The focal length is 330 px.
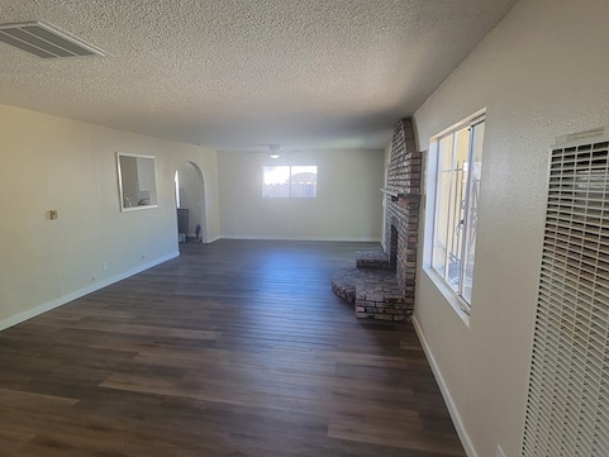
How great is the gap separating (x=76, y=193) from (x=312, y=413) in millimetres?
4006

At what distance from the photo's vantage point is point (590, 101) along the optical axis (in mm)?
1037

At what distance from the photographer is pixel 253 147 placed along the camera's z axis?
7.70 meters

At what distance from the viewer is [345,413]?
2.24 meters

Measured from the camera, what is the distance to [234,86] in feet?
8.61

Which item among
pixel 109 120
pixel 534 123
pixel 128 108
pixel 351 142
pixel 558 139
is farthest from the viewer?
pixel 351 142

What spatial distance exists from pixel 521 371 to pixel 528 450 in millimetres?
268

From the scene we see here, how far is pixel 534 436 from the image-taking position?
3.86 ft

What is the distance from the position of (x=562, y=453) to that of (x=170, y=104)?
3.56 meters

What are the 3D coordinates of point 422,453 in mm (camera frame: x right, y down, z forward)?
(657, 1273, 1913)

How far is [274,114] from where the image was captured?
3.79 meters

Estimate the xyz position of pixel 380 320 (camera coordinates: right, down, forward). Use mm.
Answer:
(833, 1032, 3759)

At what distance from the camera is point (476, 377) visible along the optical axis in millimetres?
1853

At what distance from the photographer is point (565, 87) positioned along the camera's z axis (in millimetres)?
1154

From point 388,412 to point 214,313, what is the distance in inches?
90.8

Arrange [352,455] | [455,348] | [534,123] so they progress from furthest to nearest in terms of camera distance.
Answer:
[455,348] > [352,455] > [534,123]

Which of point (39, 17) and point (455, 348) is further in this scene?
point (455, 348)

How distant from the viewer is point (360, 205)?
328 inches

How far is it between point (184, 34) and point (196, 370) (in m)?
2.40

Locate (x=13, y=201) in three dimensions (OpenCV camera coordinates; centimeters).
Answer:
(-313, -28, 340)

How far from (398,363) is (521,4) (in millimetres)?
2534

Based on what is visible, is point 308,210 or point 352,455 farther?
point 308,210

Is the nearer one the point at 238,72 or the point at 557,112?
the point at 557,112
